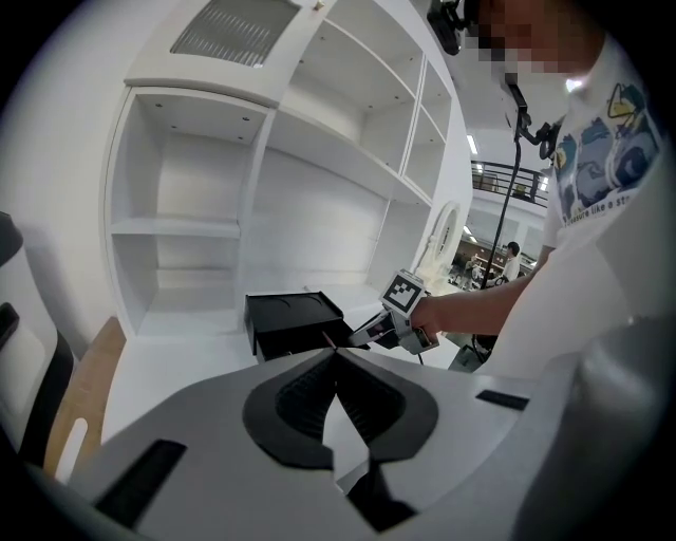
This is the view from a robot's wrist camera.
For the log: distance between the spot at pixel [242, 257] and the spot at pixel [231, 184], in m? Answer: roughly 0.282 m
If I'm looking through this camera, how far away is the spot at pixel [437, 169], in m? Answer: roughly 0.571 m
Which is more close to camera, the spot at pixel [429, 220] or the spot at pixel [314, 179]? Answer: the spot at pixel [314, 179]
